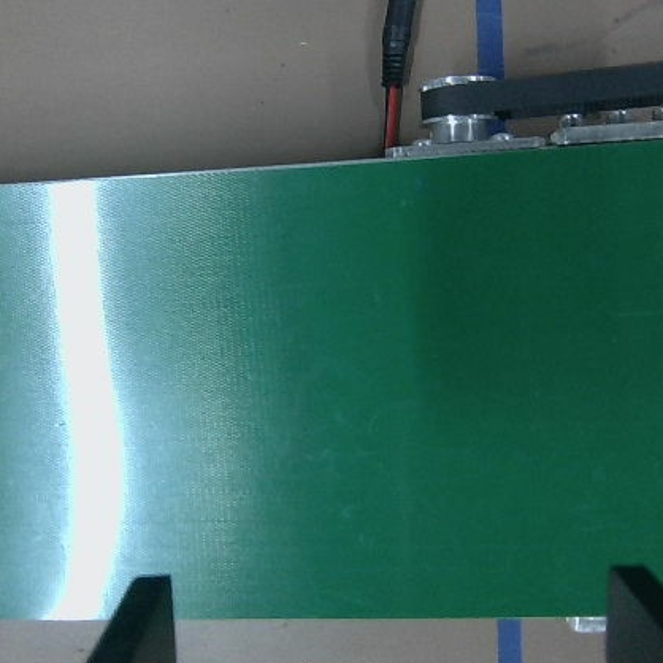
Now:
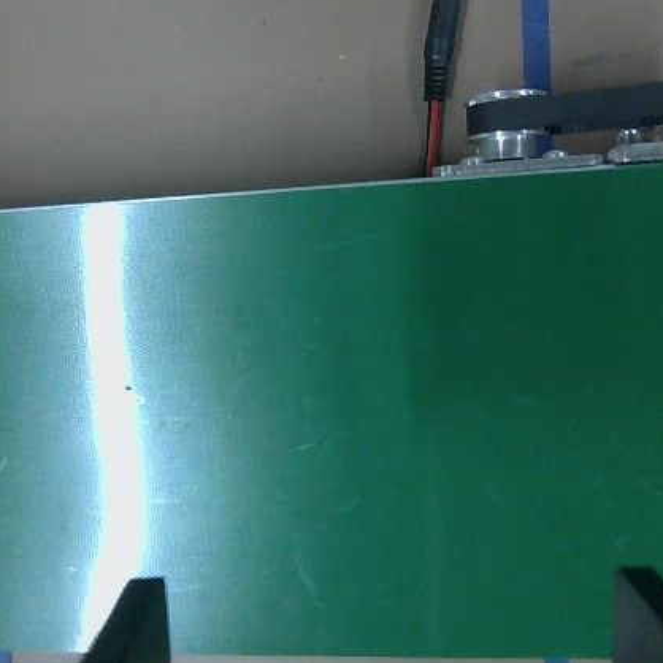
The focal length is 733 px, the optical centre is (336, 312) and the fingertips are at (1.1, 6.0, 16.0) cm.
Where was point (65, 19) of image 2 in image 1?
[33, 4]
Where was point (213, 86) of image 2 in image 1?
[178, 70]
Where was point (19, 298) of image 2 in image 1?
out of view
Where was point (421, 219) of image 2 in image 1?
[383, 198]
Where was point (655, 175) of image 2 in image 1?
[594, 156]
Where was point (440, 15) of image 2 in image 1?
[397, 4]
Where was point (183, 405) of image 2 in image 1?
[161, 384]
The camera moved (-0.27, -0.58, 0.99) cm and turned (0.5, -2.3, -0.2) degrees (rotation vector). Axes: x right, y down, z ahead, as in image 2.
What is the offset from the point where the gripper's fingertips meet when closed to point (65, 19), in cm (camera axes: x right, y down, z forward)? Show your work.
Same point in image 1: (33, 4)
Lens distortion: small
With the camera's turn undone = (33, 4) rotated by (-0.5, 2.3, 0.2) degrees = (69, 15)
Disparity in x = 69 - 65 = 4 px, too small to triangulate
Depth by eye ~ 29.5 cm
Right of the camera = (x - centre x) * depth / focal length = (65 - 336) * 29.5 / 733 = -10.9 cm
Down from the camera = (y - centre y) * depth / focal length = (19 - 312) * 29.5 / 733 = -11.8 cm
From the fingertips = (right, down, depth) - fingertips = (-10.9, -11.8, 29.5) - (1.1, 6.0, 16.0) = (-12.0, -17.8, 13.5) cm
Between the fingers? no
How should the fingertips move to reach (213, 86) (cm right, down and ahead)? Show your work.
Same point in image 1: (178, 70)
Lens distortion: small
With the camera's turn undone = (178, 70) rotated by (-0.5, 2.3, 0.2) degrees = (210, 78)
Disparity in y = 78 - 86 = -8 px, too small to triangulate
Depth by eye ~ 29.0 cm
Right of the camera = (x - centre x) * depth / focal length = (213 - 336) * 29.0 / 733 = -4.9 cm
Down from the camera = (y - centre y) * depth / focal length = (86 - 312) * 29.0 / 733 = -8.9 cm
From the fingertips = (right, down, depth) - fingertips = (-4.9, -8.9, 29.0) - (1.1, 6.0, 16.0) = (-6.0, -14.9, 13.0) cm
Between the fingers? no
